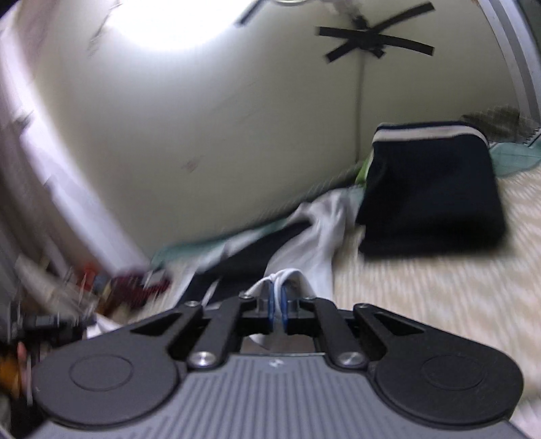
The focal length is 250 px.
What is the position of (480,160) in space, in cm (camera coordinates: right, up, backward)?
(23.3, 7.2, -21.2)

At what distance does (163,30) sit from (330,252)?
0.592m

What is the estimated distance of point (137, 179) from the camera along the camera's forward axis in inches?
27.70

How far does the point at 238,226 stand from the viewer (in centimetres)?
65.3

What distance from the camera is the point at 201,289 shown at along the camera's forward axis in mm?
450

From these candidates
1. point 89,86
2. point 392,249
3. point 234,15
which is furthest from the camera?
point 89,86

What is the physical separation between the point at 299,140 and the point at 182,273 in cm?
43.3

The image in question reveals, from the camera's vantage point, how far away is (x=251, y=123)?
1.656 ft

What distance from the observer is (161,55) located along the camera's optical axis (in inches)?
17.68

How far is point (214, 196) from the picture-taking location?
0.649 m

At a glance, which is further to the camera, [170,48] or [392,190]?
[170,48]

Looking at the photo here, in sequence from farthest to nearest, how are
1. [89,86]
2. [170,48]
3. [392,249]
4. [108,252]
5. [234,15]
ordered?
[108,252], [89,86], [170,48], [234,15], [392,249]

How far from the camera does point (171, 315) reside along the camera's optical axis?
7.8cm

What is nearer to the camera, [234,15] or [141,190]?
[234,15]

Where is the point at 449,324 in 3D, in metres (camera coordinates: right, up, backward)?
(0.145, -0.085, -0.164)

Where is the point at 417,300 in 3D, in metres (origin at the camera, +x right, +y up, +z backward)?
(0.132, -0.072, -0.204)

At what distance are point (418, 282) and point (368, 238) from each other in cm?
8.8

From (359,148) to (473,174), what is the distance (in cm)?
27.8

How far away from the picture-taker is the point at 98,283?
0.841 m

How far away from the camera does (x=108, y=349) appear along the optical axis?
0.049m

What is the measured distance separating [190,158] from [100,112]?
0.382 m

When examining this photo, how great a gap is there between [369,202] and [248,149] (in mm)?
339

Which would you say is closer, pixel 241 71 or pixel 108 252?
pixel 241 71
